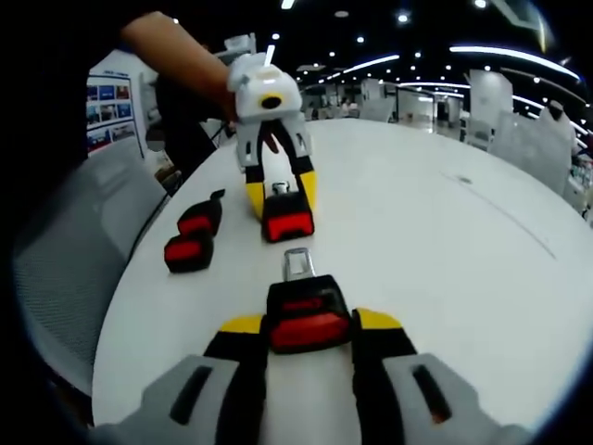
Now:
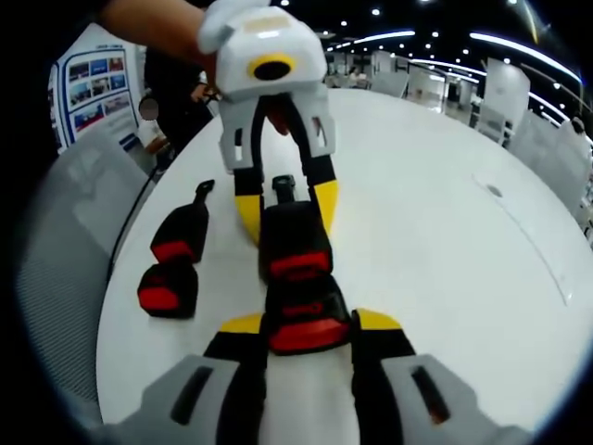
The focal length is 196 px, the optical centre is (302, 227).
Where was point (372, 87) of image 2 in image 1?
[362, 115]
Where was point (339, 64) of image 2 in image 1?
[331, 95]
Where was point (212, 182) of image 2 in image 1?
[223, 190]
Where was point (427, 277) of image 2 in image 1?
[394, 233]
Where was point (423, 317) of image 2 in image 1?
[392, 257]
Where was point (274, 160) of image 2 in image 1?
[271, 172]
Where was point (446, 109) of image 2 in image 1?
[437, 129]
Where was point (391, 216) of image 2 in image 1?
[364, 200]
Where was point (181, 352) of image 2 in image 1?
[194, 294]
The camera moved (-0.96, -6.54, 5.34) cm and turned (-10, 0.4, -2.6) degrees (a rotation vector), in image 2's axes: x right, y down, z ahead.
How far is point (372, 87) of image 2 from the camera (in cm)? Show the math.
Same point in image 1: (362, 115)
Lens distortion: too large to triangulate
Depth ~ 122.5 cm
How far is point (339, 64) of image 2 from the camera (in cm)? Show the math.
Same point in image 1: (331, 95)
Lens distortion: too large to triangulate
Depth ~ 417.1 cm
